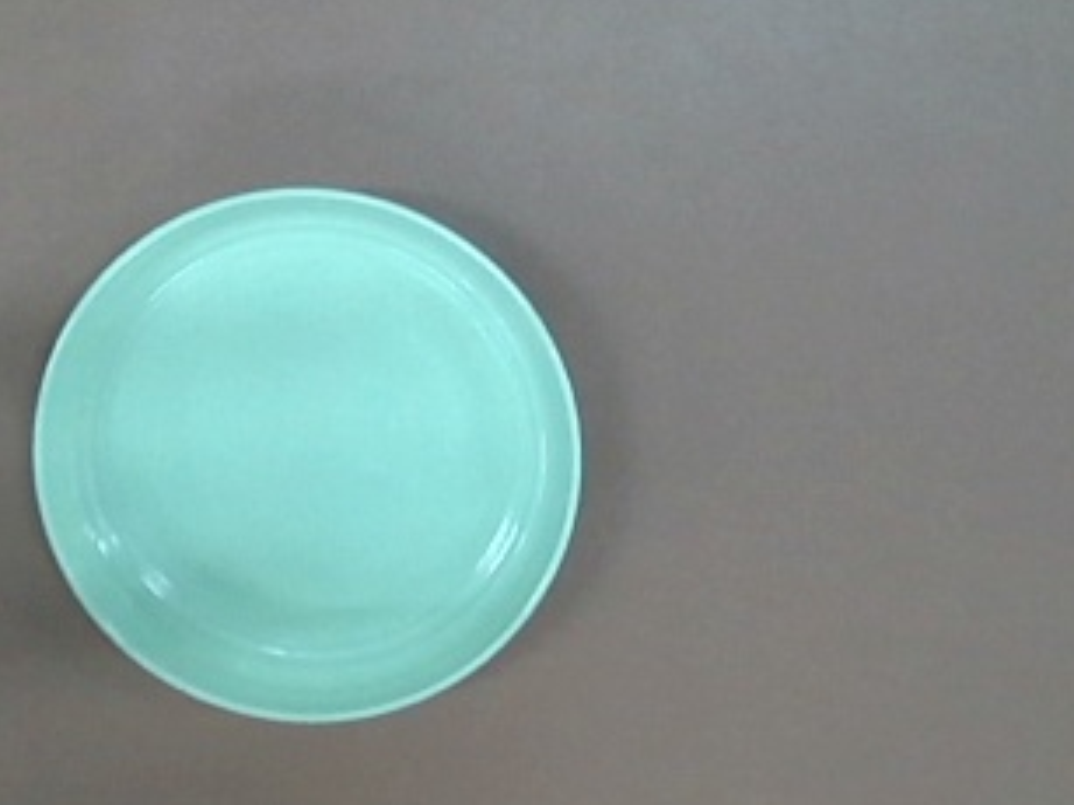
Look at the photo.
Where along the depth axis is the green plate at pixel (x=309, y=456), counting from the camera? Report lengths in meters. 0.514 meters
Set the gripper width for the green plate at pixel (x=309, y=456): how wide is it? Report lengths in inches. 7.9 inches
